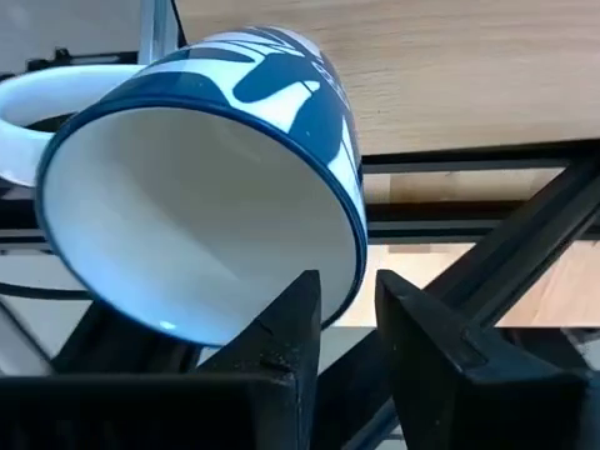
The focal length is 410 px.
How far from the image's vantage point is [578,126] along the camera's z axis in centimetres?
19.0

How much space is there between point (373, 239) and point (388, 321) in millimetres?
207

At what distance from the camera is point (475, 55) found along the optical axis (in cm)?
17.6

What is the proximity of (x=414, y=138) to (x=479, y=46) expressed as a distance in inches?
2.08

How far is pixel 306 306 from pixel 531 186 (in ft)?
0.73

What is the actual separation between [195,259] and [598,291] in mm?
309

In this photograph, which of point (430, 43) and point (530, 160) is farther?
point (530, 160)

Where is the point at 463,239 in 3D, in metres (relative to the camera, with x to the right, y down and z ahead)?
(0.114, 0.010, 0.280)

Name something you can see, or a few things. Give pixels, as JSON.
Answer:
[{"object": "blue mug", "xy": [208, 175]}]

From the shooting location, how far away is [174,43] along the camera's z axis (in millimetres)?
185

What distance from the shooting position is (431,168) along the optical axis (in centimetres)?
23.1

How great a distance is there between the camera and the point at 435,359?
64mm

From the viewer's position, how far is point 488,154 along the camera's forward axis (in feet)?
0.73

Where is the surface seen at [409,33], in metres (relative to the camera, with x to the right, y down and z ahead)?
(0.048, -0.084, 0.175)

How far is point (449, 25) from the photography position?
17.0 centimetres

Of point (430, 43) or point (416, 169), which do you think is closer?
point (430, 43)

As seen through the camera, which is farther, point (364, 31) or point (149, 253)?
point (364, 31)

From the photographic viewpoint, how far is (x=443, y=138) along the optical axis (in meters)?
0.21
